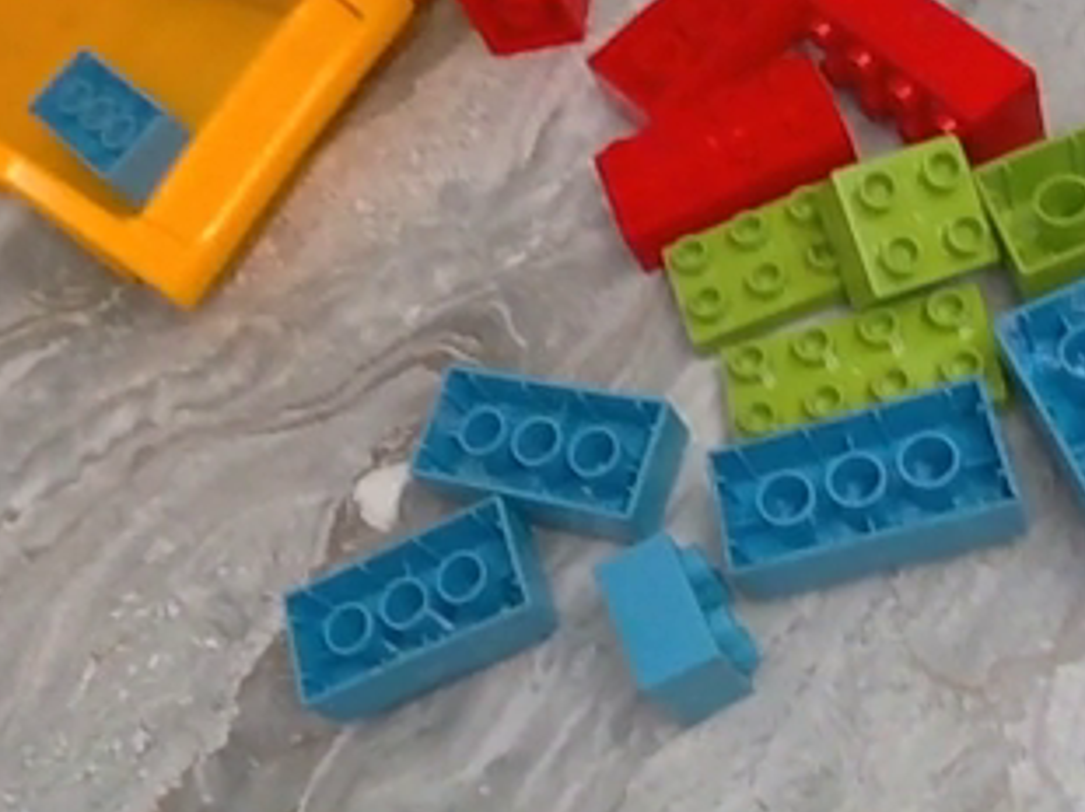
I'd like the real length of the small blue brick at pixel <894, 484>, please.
6.5 cm
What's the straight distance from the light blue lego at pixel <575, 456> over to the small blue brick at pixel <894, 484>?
7.6 cm
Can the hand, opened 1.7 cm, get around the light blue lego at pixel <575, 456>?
no
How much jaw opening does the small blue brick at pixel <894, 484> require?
3.6 cm
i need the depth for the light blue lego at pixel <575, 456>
33.6 cm
